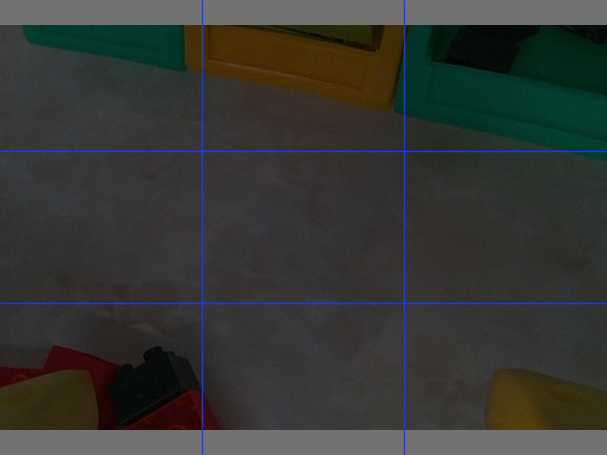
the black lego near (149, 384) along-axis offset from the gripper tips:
104 millimeters
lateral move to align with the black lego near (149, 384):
left: 62 millimeters
